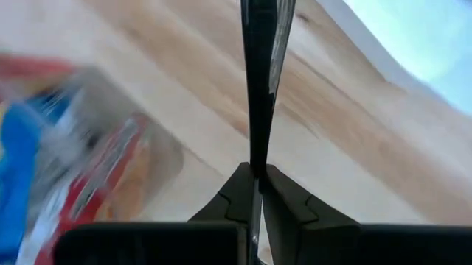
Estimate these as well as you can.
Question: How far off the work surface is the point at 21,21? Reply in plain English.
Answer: It's 0.0in up.

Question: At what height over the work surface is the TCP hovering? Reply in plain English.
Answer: The tips are 3.8in up.

